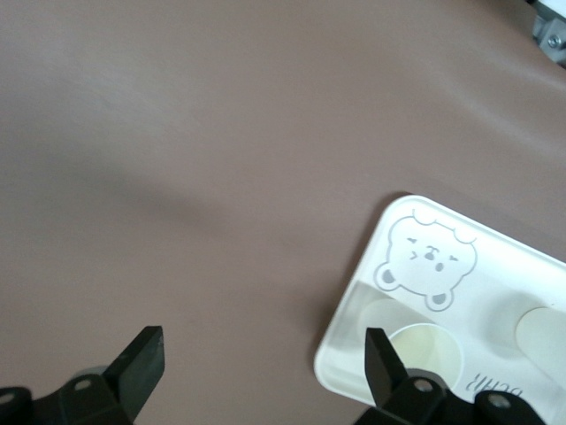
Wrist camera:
### I need to know: is pixel <115, 162> over 20 inches from the camera? Answer yes or no.
no

### depth of pixel <462, 124>
13.6 inches

### Any idea how far pixel <462, 124> is from pixel <299, 409>?
13.6 inches

### What's the depth to pixel <72, 185>?
12.6 inches

### Camera distance of pixel <94, 217>?
12.8 inches

### Along the viewing direction, how far away is pixel <299, 409>?
14.5 inches

